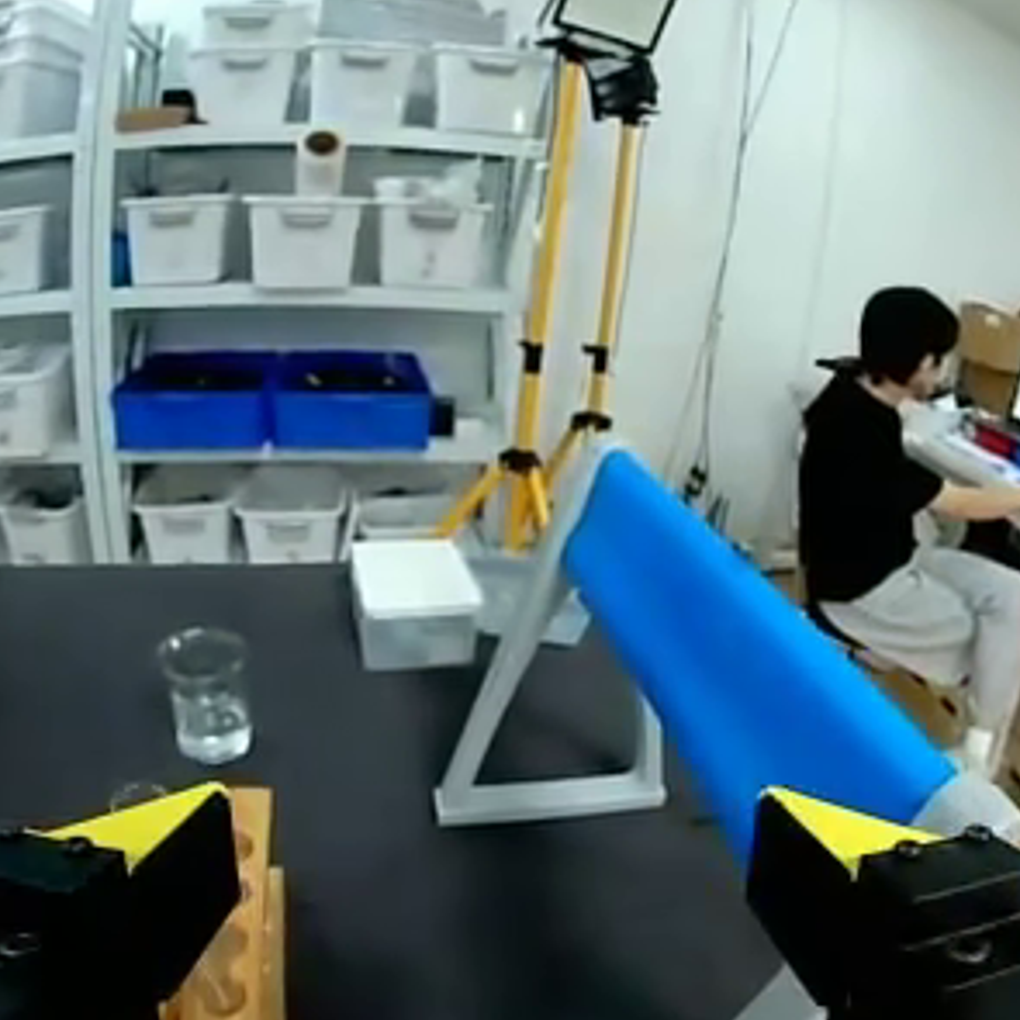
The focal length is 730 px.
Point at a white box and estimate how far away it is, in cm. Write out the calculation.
Location: (416, 599)
Opposite edges: (354, 603), (482, 603)
Size in the image = 482 - 354 = 128 px
Real size ≈ 11.0 cm
Depth = focal length · real size / size in the image = 730 · 11.0 / 128 = 62.7 cm
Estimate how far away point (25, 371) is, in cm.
156.9
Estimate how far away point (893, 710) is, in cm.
17.8
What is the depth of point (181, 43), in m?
1.744
